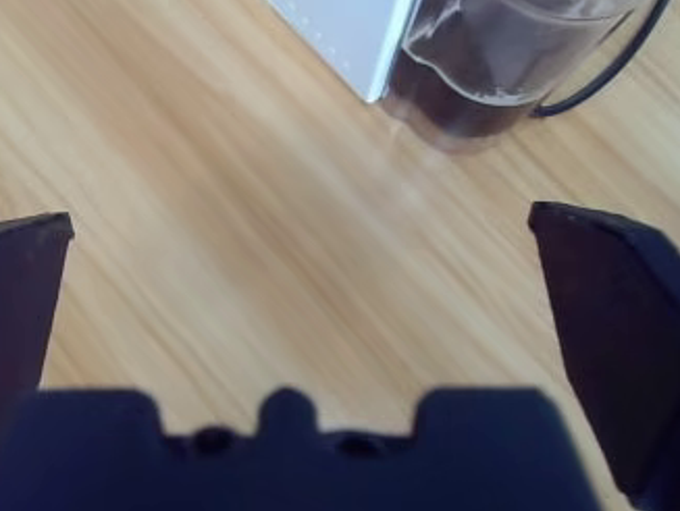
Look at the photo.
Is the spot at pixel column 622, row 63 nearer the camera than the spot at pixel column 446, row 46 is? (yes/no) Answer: no
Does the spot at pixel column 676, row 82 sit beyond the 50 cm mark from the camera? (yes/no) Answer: no
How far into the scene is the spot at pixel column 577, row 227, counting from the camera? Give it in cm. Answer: 11.7 cm or so.
